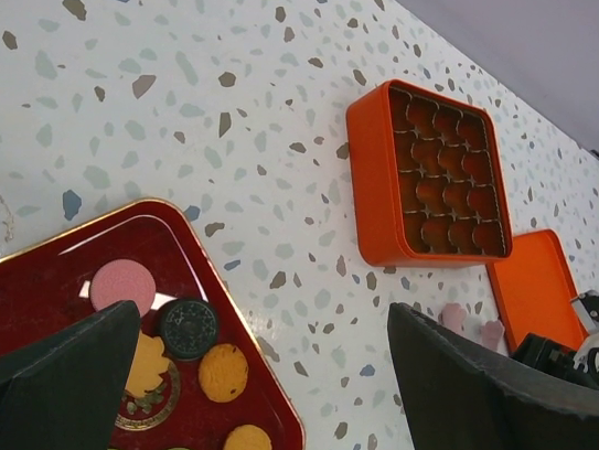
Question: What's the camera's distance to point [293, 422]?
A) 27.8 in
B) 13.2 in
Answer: B)

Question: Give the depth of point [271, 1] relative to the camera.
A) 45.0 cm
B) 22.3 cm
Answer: A)

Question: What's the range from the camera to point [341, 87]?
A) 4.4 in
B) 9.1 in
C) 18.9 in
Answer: C)

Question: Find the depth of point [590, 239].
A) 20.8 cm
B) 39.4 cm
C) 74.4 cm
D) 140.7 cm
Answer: C)

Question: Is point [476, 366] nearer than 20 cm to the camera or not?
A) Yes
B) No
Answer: A)

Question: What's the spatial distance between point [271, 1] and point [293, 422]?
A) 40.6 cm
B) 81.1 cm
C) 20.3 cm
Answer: A)

